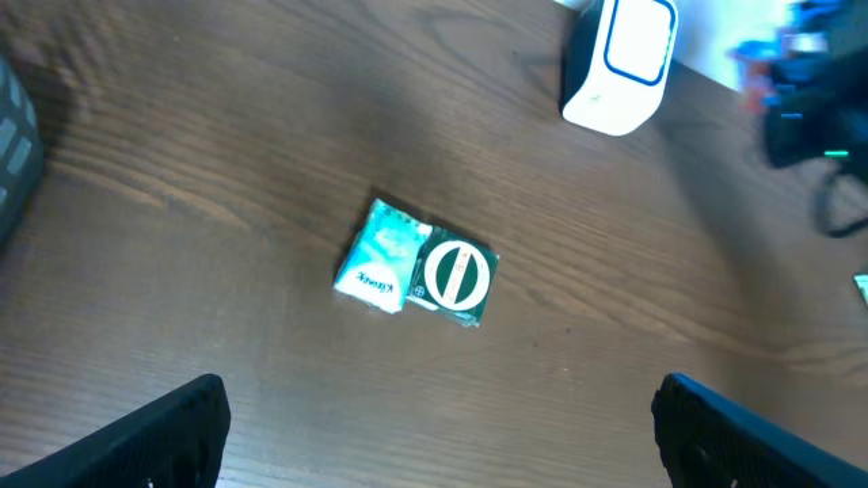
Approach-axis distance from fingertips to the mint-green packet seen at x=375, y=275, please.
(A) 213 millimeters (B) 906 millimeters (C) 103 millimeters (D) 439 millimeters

A

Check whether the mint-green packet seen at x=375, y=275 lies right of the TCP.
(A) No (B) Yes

A

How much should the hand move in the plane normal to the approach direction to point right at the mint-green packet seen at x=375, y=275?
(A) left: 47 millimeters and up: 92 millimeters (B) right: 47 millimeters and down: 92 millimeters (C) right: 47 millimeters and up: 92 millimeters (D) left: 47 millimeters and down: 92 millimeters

D

